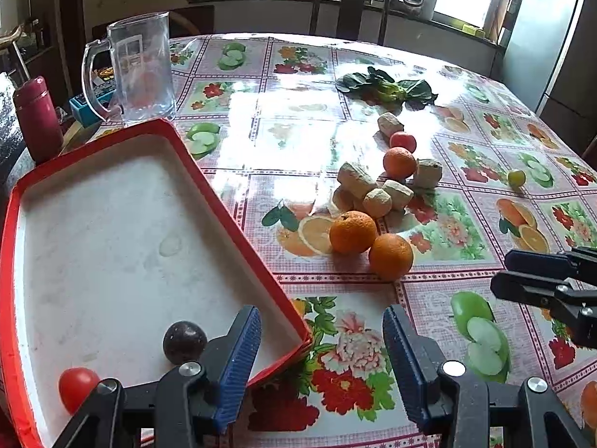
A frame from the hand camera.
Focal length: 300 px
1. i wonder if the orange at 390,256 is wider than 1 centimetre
Yes
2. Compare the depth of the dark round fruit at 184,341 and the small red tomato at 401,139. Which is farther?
The small red tomato
